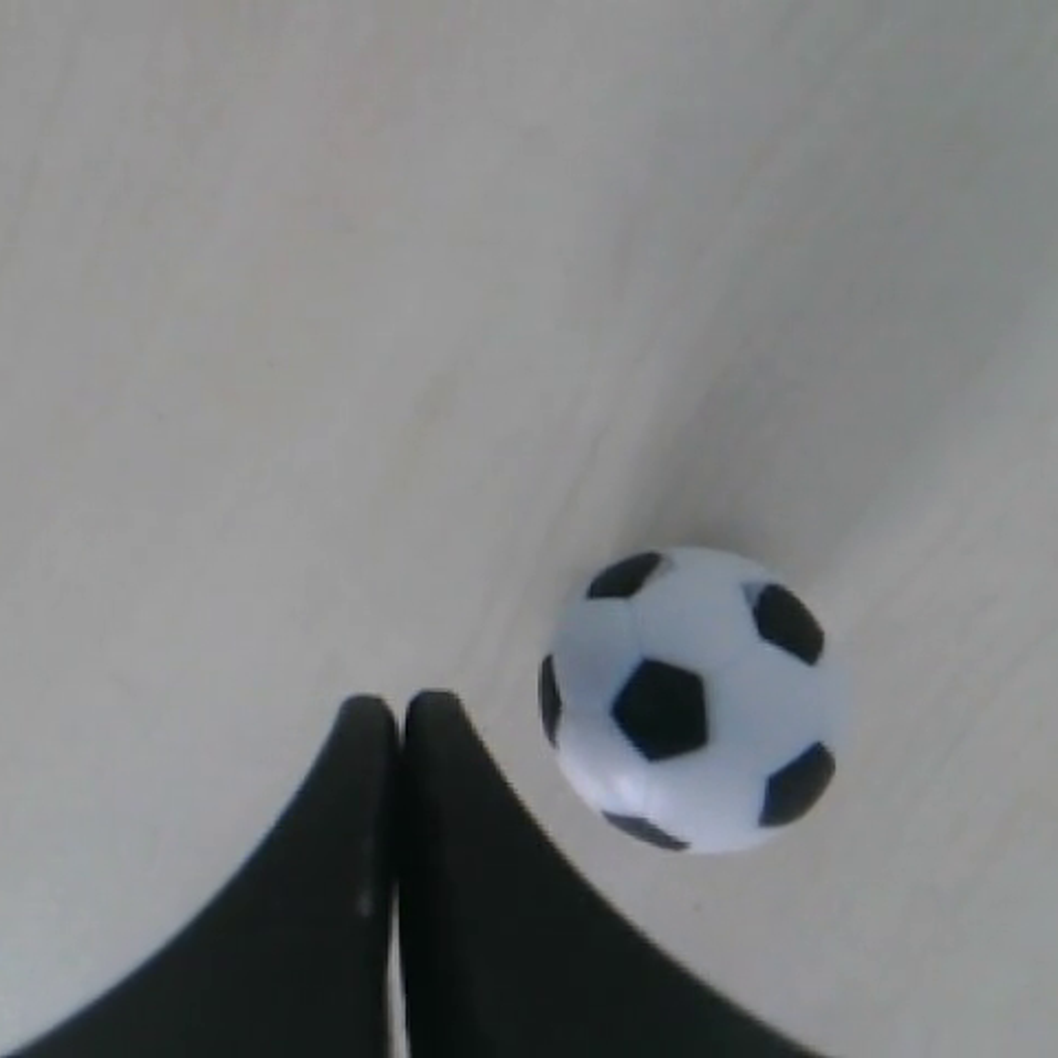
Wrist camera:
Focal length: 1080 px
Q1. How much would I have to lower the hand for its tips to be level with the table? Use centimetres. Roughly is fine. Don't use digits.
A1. Three centimetres.

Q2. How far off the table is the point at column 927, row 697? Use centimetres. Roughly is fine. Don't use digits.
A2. Zero centimetres.

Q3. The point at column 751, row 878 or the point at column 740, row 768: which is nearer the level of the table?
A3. The point at column 751, row 878.

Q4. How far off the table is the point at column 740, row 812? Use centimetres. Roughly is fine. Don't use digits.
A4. Three centimetres.

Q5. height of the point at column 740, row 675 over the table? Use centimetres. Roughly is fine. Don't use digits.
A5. Three centimetres.

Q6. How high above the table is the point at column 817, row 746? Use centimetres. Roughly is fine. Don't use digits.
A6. Three centimetres.

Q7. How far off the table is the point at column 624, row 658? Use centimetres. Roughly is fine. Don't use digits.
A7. Three centimetres.

